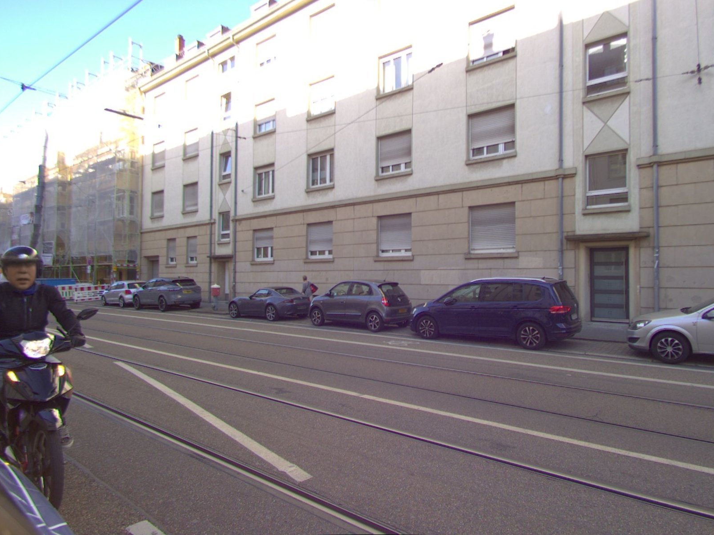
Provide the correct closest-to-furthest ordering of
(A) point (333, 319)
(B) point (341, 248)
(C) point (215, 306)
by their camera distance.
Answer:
(A) point (333, 319)
(B) point (341, 248)
(C) point (215, 306)

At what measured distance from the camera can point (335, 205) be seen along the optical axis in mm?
19587

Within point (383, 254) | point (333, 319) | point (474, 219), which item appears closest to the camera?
point (333, 319)

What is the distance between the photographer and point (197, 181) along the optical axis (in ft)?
89.6

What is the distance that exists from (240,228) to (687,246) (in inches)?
780

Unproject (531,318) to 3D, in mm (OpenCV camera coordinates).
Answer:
(3996, 1135, 10037)

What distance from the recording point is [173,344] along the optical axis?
10.3 m

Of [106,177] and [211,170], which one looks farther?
[106,177]

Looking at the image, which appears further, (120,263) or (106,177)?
(120,263)

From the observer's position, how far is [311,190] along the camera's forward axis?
2071cm

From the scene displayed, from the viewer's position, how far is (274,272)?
879 inches

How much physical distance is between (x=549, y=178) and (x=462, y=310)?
5.62 metres

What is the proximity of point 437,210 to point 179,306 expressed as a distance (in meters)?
13.2

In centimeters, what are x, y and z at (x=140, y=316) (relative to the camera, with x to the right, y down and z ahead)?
(-947, 207, 1991)

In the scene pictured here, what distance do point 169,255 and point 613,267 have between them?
84.7 feet

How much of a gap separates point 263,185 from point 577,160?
50.7 ft

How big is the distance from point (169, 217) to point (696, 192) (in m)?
27.7

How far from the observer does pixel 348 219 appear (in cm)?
1918

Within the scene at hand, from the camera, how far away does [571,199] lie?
13.3 m

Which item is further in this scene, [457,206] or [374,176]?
[374,176]

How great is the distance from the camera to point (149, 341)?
10.9m

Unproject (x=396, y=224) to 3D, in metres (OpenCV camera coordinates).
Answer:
(1.57, -1.70, 17.82)

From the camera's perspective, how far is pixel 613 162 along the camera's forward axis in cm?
1501
